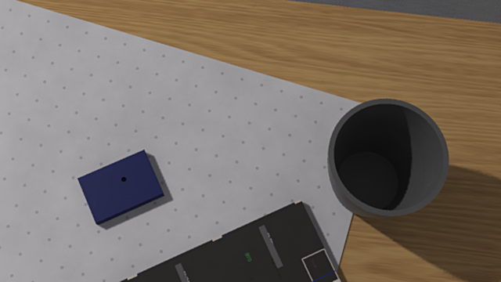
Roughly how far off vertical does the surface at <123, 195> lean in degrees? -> 90
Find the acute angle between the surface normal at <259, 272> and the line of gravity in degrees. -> 0
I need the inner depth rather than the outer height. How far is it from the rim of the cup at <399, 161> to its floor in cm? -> 9.7
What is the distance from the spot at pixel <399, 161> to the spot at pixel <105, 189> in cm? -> 27.4
